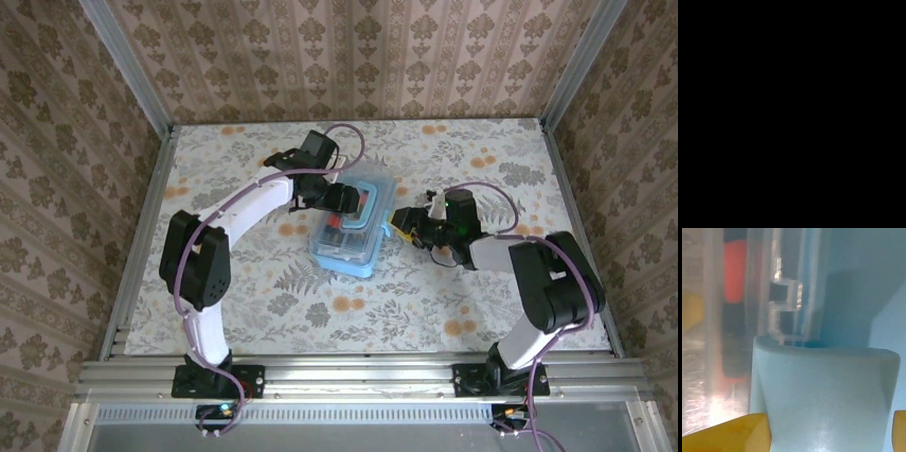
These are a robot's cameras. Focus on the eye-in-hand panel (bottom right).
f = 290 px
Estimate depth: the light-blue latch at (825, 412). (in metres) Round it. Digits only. 0.10
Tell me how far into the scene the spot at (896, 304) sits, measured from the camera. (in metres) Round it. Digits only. 0.12
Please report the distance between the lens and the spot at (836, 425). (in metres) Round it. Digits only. 0.10
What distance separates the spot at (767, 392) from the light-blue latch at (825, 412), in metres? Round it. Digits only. 0.02
